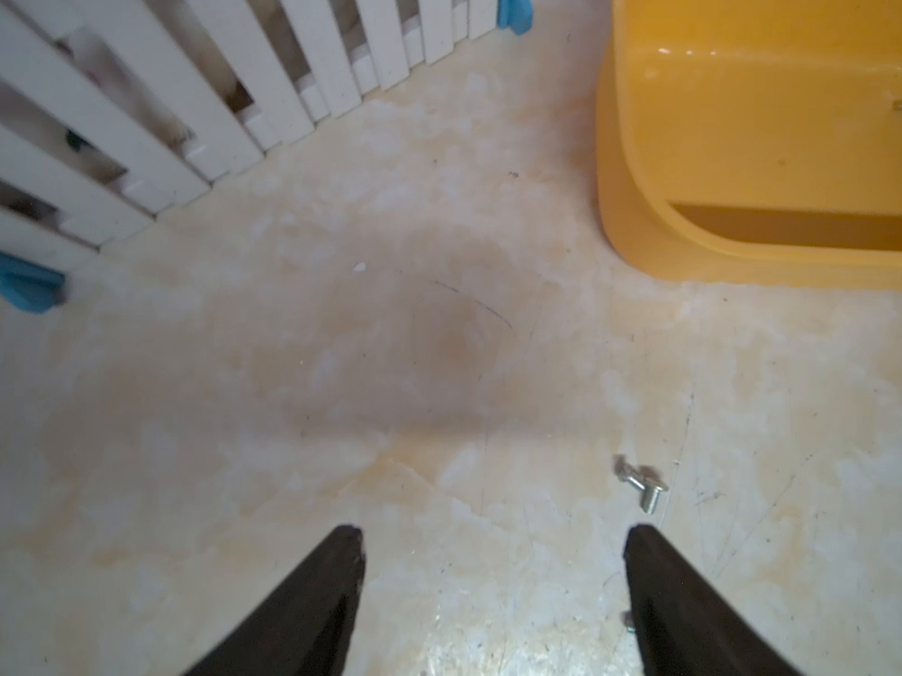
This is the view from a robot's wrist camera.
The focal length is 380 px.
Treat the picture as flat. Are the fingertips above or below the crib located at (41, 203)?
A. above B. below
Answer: B
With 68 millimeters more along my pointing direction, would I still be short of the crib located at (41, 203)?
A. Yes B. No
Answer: A
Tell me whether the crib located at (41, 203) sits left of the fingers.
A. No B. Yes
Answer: B
